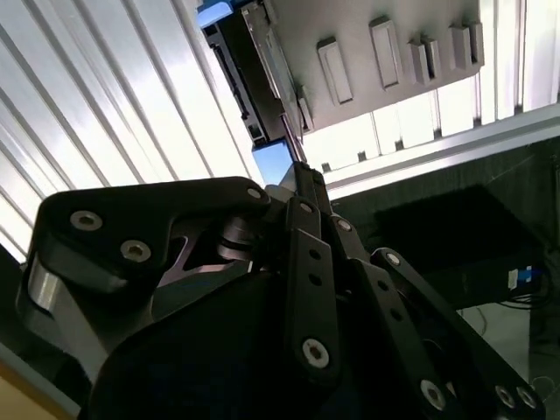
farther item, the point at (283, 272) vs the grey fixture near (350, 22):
The grey fixture near (350, 22)
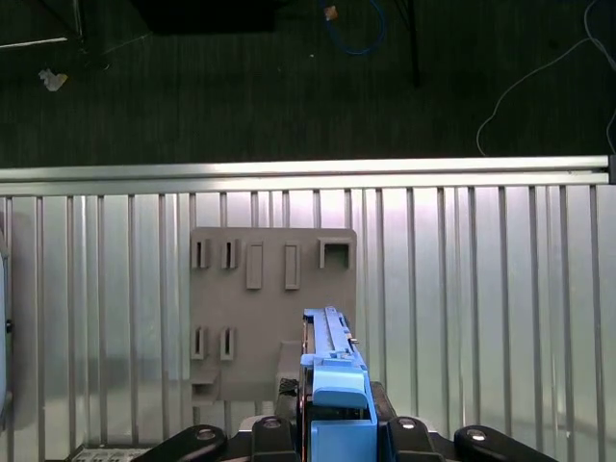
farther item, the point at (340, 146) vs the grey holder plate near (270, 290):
The point at (340, 146)
